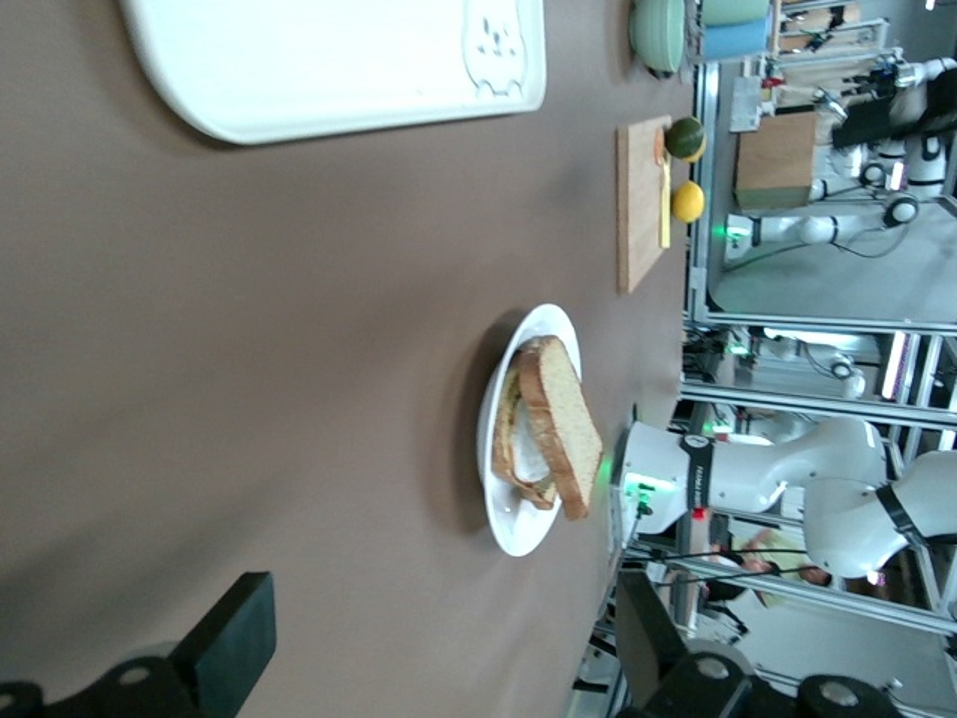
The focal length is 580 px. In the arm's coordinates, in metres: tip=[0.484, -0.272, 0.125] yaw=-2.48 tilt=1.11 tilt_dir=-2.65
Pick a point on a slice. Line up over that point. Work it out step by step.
Slice: pixel (567, 427)
Spot straight below the gripper: (156, 496)
Offset right in the image ≈ 0.320 m
Offset up in the image ≈ -0.069 m (measured in the arm's xy plane; from this camera angle, the point appears above the landing spot)
Image right, in the arm's axes = (cos(yaw), sin(yaw)) = (cos(-2.48), sin(-2.48)) = (-0.789, -0.614)
Image up, in the arm's axes = (-sin(yaw), cos(yaw)) = (0.614, -0.789)
Move = offset right × image right + offset up × image up = 0.320 × (-0.789, -0.614) + (-0.069) × (0.614, -0.789) = (-0.295, -0.142) m
Goal = tip + move = (0.484, -0.272) + (-0.295, -0.142) = (0.189, -0.414) m
Distance to move = √((-0.295)² + (-0.142)²) = 0.327 m
Lined up before moving (within 0.02 m)? 0.327 ≥ 0.02, so no
